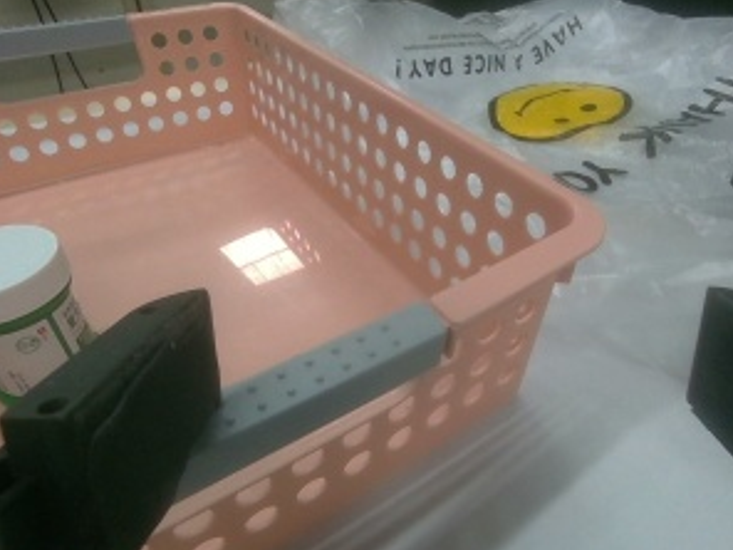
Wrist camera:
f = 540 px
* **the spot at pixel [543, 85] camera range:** 41.8cm
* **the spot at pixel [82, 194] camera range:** 31.9cm
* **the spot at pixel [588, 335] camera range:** 22.6cm
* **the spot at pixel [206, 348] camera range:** 8.6cm
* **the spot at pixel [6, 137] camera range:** 30.8cm
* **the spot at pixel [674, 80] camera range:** 41.9cm
